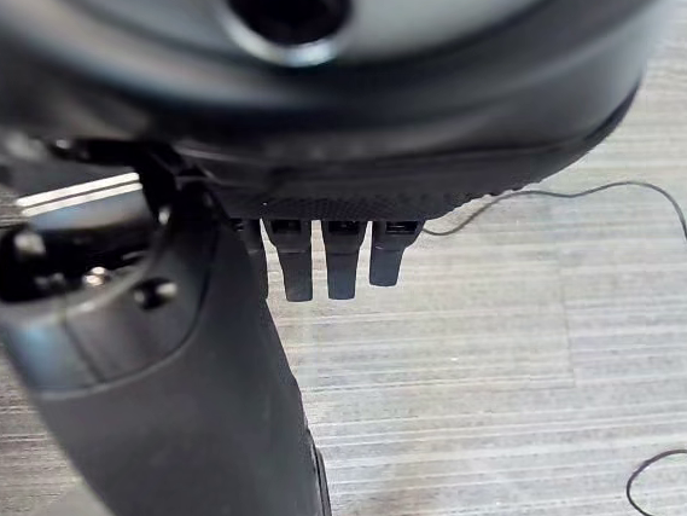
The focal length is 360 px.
Operator: Is the gap between the camera and the spot at pixel (249, 150) smaller than 5 cm?
Robot: No.
Operator: The spot at pixel (626, 279) closer than the spot at pixel (269, 197)?
Robot: No.
Operator: Who's closer to the camera, the spot at pixel (454, 260) or the spot at pixel (110, 319)?
Robot: The spot at pixel (110, 319).
